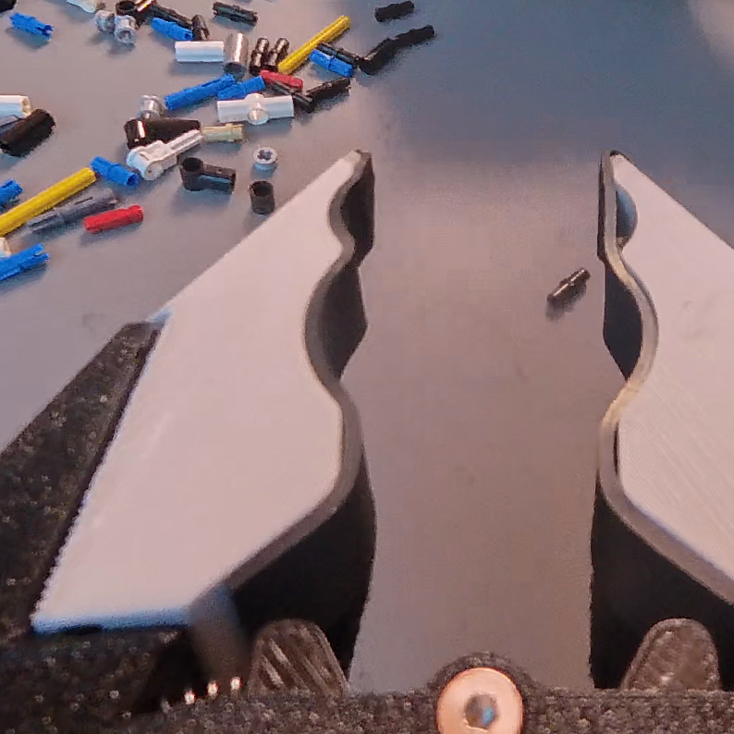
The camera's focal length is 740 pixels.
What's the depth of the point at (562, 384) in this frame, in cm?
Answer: roughly 20.8 centimeters
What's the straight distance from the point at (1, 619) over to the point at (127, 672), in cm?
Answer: roughly 1.3 centimeters
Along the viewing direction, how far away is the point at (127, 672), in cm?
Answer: roughly 6.8 centimeters
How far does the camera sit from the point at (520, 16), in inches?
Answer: roughly 11.3 inches
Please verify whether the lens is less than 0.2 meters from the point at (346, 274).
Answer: yes
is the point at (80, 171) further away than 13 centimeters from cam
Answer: yes
